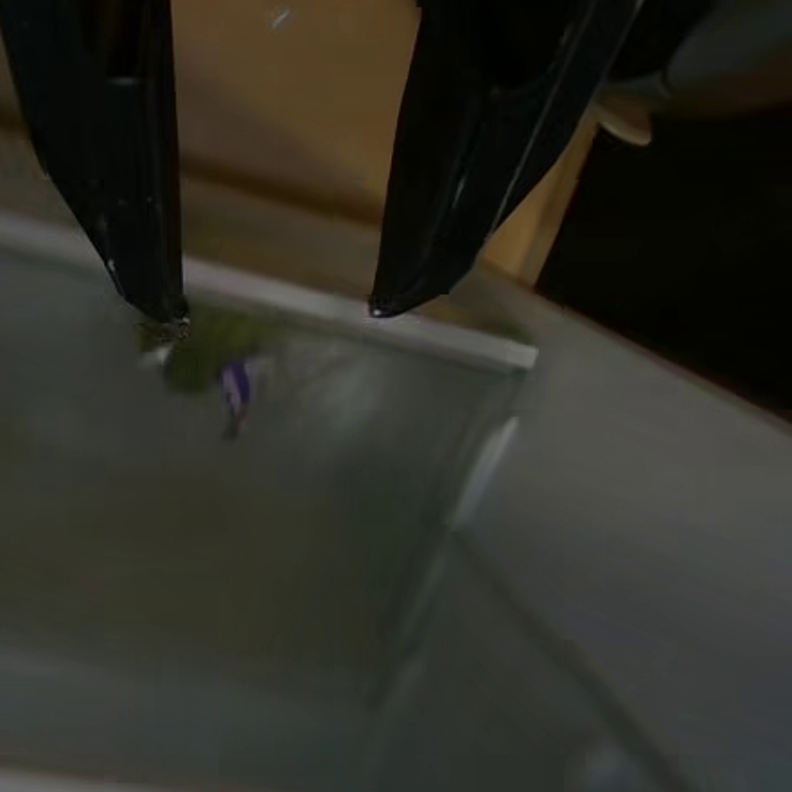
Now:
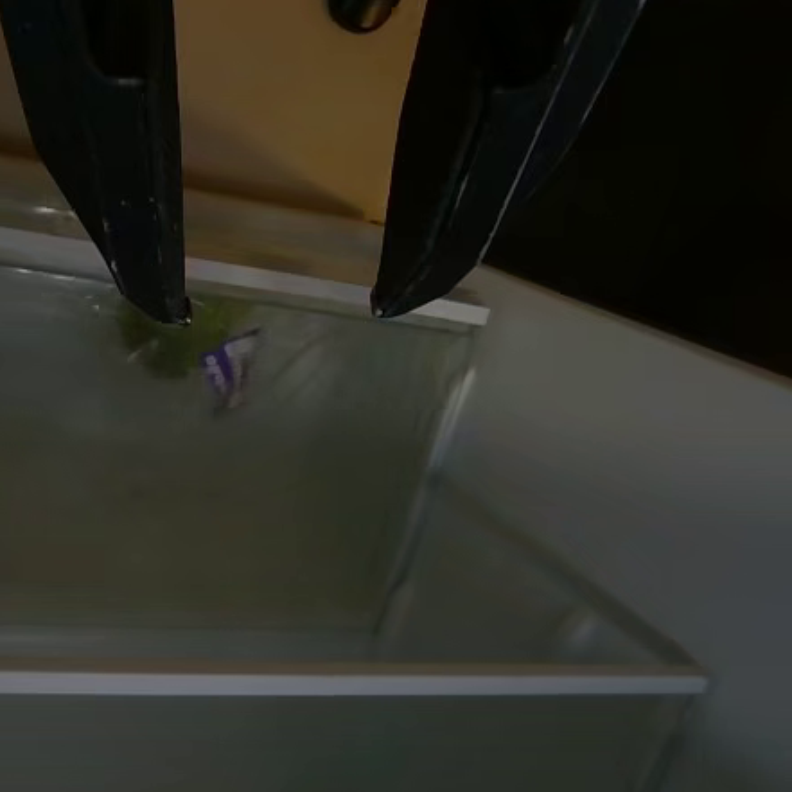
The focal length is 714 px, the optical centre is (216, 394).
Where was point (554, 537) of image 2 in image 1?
[584, 636]
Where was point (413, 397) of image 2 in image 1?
[443, 443]
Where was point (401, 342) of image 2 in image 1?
[433, 378]
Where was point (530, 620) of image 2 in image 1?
[546, 732]
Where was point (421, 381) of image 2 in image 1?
[453, 425]
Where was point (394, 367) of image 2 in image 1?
[422, 406]
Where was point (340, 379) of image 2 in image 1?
[359, 414]
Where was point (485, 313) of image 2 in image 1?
[533, 354]
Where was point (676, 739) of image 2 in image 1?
out of view
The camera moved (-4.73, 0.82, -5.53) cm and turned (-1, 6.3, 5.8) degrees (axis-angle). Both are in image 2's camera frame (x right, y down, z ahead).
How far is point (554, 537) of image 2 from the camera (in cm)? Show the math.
Match in image 1: (584, 636)
Lens distortion: small
Without the rotation = (584, 636) rotated by (1, -6.3, -5.8) degrees = (508, 578)
Shift in x = 508 − 554 = -46 px
Pixels from centre = 508 − 216 = 292 px
Depth = (focal length × move right − pixels from centre × move ahead) ÷ shift = (714 × (-4.73) − 292 × (-5.53)) ÷ (-46) = (-3377.22 − (-1614.76)) ÷ (-46) = -1762.46 ÷ (-46) = 38.3 cm
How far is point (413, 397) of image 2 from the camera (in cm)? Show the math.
Match in image 1: (443, 443)
Lens distortion: small
Without the rotation = (443, 443) rotated by (1, -6.3, -5.8) degrees = (362, 411)
Shift in x = 362 − 413 = -51 px
Pixels from centre = 362 − 216 = 146 px
Depth = (focal length × move right − pixels from centre × move ahead) ÷ shift = (714 × (-4.73) − 146 × (-5.53)) ÷ (-51) = (-3377.22 − (-807.38)) ÷ (-51) = -2569.84 ÷ (-51) = 50.4 cm
